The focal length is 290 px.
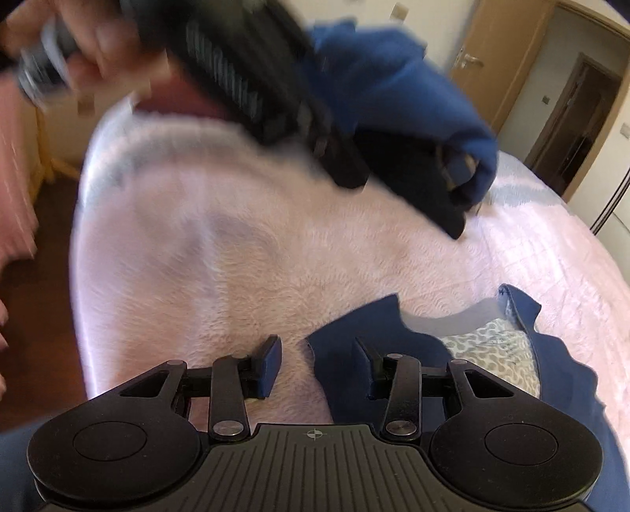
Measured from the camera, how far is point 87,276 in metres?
0.123

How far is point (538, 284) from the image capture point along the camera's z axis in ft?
1.042

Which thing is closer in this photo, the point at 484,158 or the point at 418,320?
the point at 418,320

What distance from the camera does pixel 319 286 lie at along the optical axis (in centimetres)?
17.4

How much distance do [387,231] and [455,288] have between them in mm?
74

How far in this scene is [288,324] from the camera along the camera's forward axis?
150 millimetres

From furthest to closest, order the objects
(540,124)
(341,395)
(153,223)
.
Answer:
(540,124), (153,223), (341,395)

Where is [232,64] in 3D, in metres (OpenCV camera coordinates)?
(-0.030, -0.071, 0.079)

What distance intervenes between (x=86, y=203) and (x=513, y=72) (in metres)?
2.541

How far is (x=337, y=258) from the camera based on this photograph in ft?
0.642

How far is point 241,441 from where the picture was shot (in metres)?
0.052

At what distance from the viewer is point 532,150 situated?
2.397 metres

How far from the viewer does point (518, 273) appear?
0.309 m

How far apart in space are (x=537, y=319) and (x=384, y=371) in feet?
0.906

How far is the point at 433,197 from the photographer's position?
0.911 feet

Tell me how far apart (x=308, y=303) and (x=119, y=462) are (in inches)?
5.16

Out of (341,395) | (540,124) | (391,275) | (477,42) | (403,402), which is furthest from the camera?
(540,124)

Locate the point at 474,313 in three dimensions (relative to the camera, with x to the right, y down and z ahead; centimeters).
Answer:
(11.9, 3.2, 20.4)

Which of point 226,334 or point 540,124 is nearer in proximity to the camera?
point 226,334

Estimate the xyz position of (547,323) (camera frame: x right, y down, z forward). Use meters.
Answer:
(0.262, 0.060, 0.259)

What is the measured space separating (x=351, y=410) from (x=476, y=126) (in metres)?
0.300

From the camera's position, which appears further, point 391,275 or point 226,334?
point 391,275

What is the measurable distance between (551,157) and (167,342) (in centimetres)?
382.0
